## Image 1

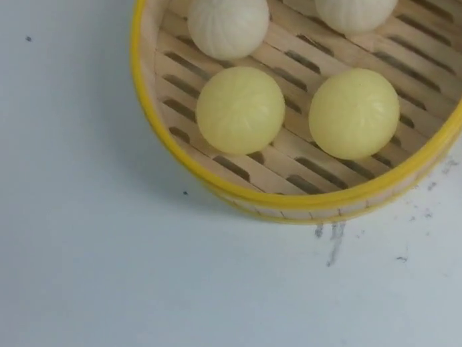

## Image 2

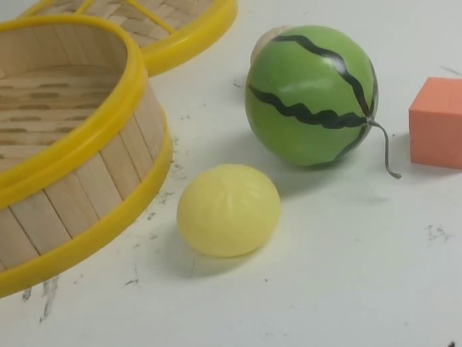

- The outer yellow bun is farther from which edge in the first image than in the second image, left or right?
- left
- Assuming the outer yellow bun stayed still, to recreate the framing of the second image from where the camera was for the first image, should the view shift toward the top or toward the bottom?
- toward the top
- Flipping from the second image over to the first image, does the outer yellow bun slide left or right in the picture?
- right
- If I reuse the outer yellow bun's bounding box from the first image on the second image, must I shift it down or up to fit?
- down
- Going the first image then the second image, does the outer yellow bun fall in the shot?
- yes
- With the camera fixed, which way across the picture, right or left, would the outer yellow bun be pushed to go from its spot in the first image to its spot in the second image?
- left
